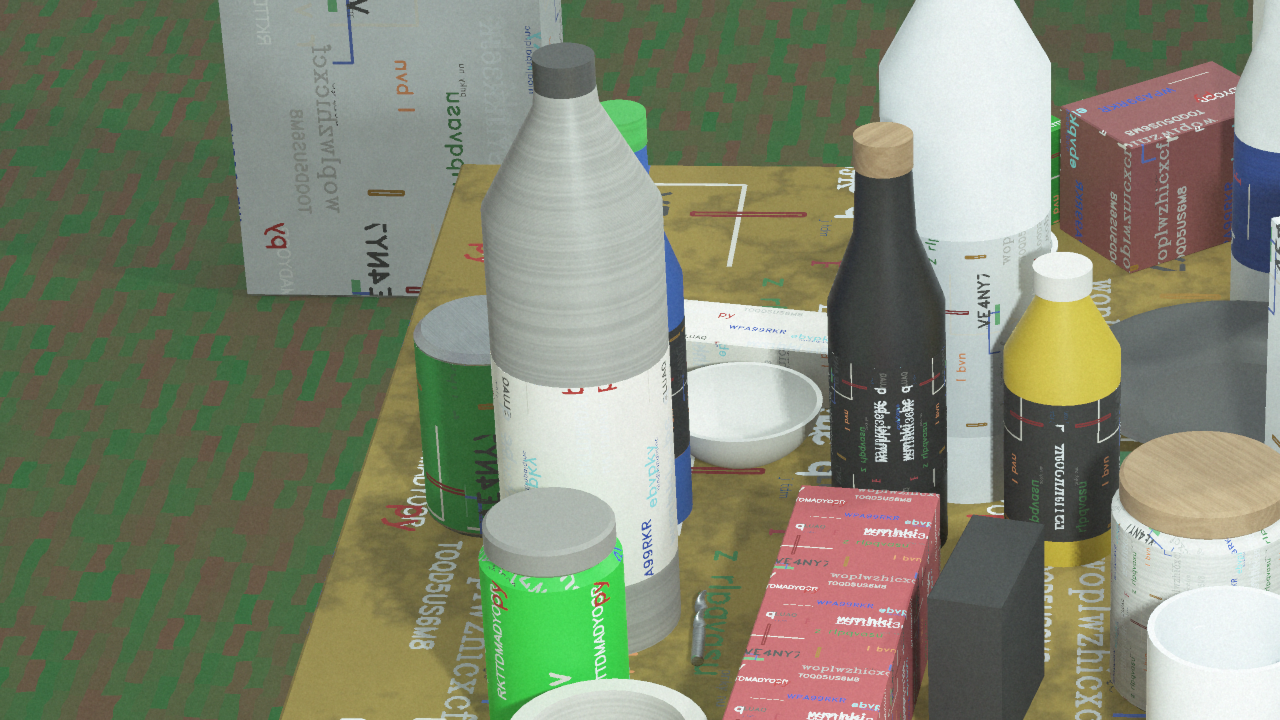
The camera is separated from the box seen at (1150,167) by 2.45 meters.
The bowl seen at (749,413) lies at roughly 2.33 meters from the camera.
Point (694,428) has a depth from the camera of 2.32 meters.
Looking at point (779,149) and point (281,607), the camera sits closer to point (281,607).
Point (779,149) and the box seen at (1150,167) are 1.78 meters apart.
Looking through the camera, point (1167,256) is about 2.48 meters away.
